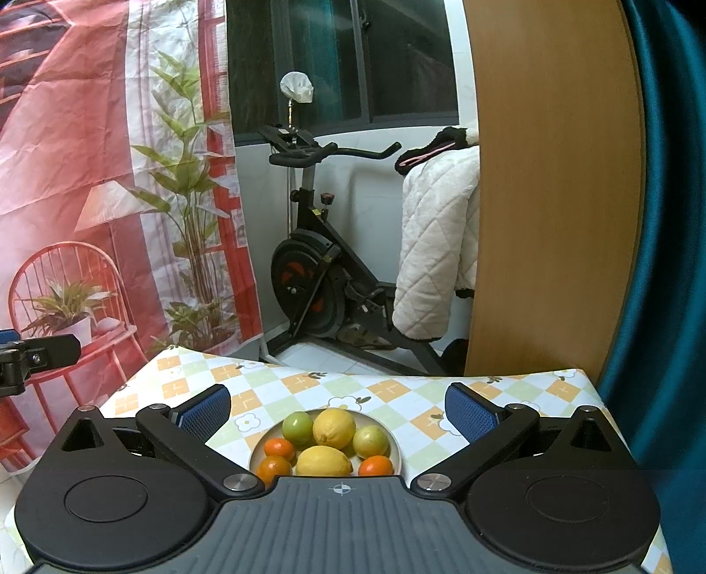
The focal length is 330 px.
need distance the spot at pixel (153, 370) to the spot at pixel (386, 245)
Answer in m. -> Somewhere around 1.106 meters.
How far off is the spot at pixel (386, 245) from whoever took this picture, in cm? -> Close to 145.0 centimeters.
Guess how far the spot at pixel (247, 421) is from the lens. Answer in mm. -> Roughly 496 millimeters.
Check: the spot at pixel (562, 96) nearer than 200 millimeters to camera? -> No.
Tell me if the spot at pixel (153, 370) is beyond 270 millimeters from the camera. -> Yes.
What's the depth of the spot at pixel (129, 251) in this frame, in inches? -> Depth: 34.4 inches.
